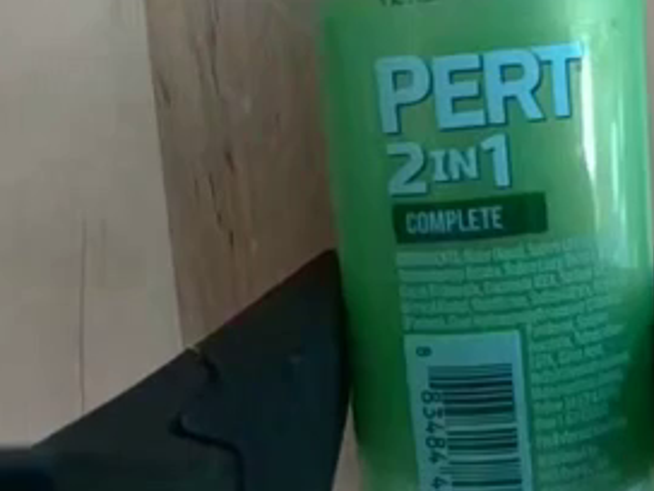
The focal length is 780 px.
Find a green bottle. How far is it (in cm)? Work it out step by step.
Location: (482, 25)
Endpoints: (335, 183), (648, 169)
Size in the image = √((648 - 335)² + (183 - 169)²) = 313 px
True size ≈ 3.4 cm
Depth = focal length × true size / size in the image = 780 × 3.4 / 313 = 8.5 cm
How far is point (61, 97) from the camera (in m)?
0.108
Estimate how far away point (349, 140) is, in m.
0.083
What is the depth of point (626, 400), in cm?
8.5
